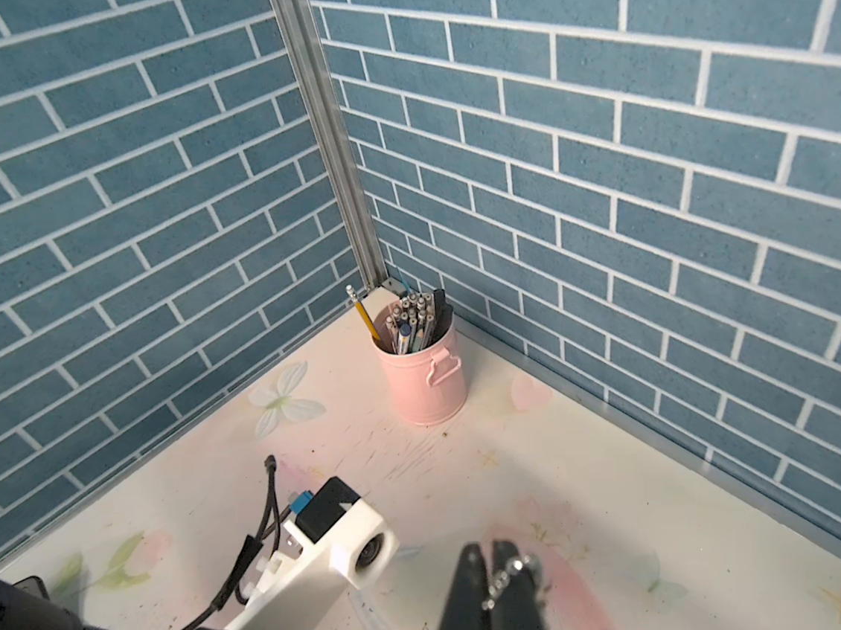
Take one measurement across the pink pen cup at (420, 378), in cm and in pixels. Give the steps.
Real size ~ 8.3 cm
Edge pixels: (390, 388), (462, 366)
Apparent size = sqrt((462 - 390)**2 + (388 - 366)**2) = 75 px
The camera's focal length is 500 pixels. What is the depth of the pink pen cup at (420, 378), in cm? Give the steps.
Distance = focal length * real size / apparent size = 500 * 8.3 / 75 = 55.3 cm
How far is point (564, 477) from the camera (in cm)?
53.1
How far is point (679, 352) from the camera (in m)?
0.484
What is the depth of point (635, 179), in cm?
41.7
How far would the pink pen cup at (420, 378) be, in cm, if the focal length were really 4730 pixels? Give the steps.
Distance = focal length * real size / apparent size = 4730 * 8.3 / 75 = 523.5 cm
